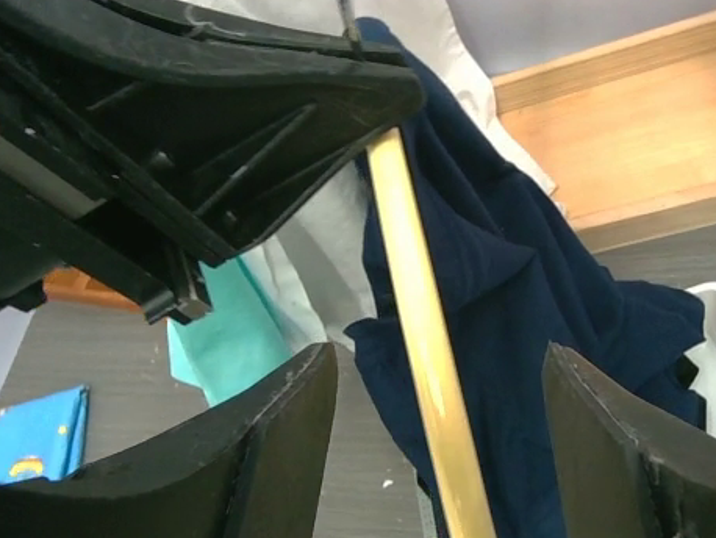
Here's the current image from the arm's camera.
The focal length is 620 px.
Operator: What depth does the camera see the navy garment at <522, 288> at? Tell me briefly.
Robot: It's roughly 0.375 m from the lens.
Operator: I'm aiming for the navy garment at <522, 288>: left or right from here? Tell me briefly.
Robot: Easy: right.
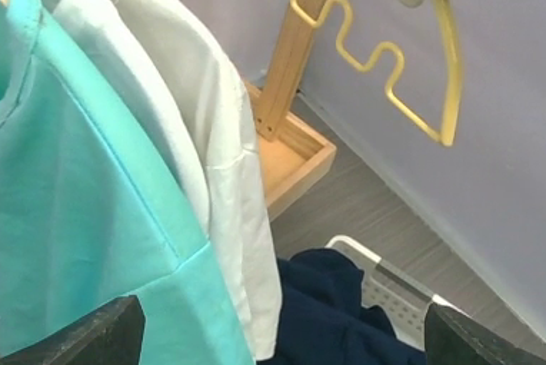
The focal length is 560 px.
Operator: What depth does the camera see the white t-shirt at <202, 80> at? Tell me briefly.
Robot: It's roughly 0.285 m from the lens.
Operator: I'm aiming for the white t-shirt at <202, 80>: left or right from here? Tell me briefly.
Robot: Easy: left.
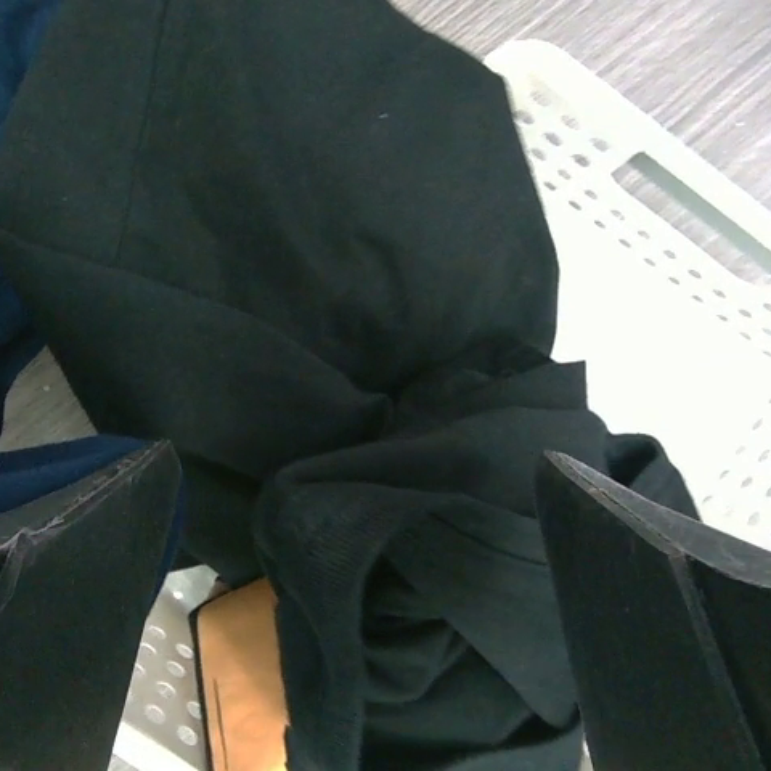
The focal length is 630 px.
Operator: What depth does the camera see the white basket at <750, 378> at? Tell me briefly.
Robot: It's roughly 0.308 m from the lens.
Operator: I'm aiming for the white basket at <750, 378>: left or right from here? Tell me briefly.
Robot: Easy: right.
